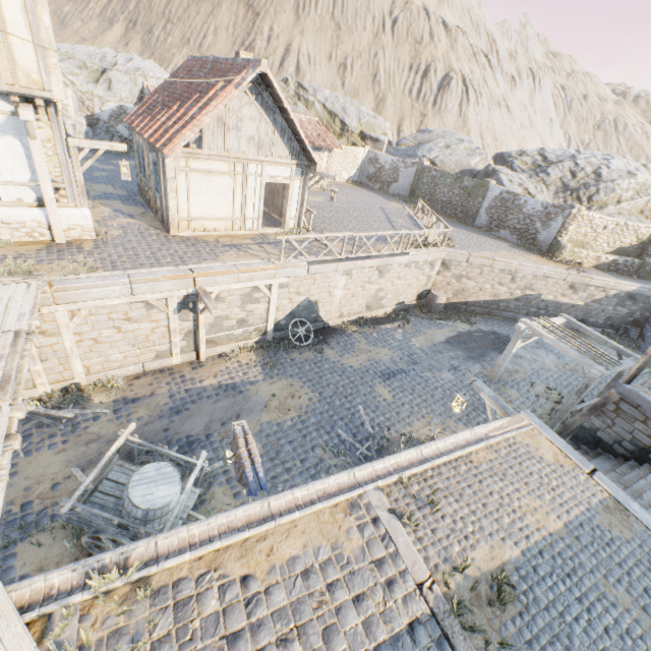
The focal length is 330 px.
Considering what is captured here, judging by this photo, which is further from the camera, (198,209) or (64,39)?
(64,39)

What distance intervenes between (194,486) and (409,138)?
3605cm

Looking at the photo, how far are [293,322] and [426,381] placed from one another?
6.08 meters

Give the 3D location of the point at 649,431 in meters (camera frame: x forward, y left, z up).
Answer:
(9.37, -9.32, -3.06)

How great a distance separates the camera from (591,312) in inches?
786

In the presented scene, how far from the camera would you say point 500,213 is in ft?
75.9

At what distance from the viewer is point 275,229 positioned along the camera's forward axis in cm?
1515

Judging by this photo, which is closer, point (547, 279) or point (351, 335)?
point (351, 335)

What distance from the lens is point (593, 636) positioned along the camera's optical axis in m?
4.32

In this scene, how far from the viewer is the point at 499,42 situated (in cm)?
7044

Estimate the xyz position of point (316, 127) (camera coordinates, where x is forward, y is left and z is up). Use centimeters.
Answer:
(2486, 66, 1511)

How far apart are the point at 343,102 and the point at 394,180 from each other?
10323mm

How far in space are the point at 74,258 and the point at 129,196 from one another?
731 cm

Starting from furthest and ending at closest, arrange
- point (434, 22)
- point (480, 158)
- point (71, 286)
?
1. point (434, 22)
2. point (480, 158)
3. point (71, 286)

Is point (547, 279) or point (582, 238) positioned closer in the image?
point (547, 279)

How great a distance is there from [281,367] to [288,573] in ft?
27.7

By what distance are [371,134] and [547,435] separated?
3131 cm

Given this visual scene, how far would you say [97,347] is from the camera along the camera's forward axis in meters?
9.73

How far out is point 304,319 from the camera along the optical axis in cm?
1410

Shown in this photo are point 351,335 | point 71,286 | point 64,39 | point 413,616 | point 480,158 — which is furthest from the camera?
point 64,39

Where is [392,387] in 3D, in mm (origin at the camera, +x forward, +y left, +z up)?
(12695, -2599, -2400)

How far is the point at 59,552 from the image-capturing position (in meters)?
6.58

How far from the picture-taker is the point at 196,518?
718 cm
